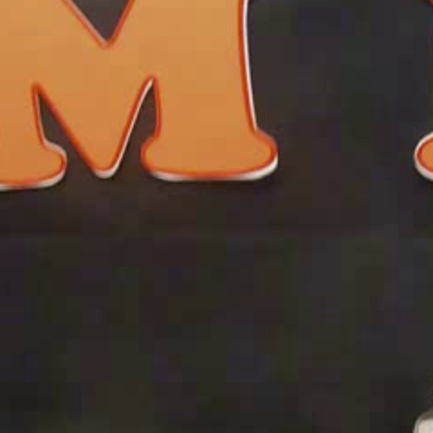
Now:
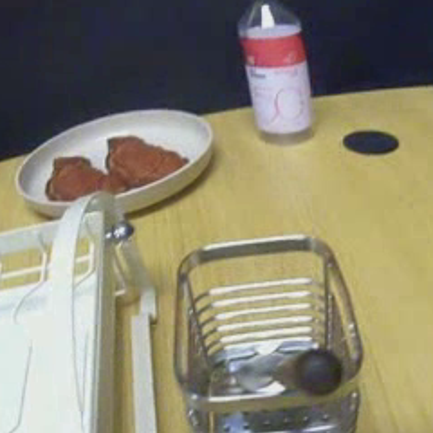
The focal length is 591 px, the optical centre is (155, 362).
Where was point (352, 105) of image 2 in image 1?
out of view
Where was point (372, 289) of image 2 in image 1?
out of view
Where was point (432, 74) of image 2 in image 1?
out of view
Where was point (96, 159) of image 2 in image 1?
out of view
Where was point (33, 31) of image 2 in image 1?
[216, 340]
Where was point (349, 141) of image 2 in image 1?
out of view
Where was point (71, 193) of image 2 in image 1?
out of view
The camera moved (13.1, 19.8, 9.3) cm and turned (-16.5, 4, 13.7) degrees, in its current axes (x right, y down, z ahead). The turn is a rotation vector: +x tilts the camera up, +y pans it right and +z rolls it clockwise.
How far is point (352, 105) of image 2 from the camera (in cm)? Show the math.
In image 1: out of view, so can't triangulate
Depth by eye ≈ 56.0 cm
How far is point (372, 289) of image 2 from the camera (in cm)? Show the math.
In image 1: out of view, so can't triangulate
Depth by eye ≈ 35.0 cm
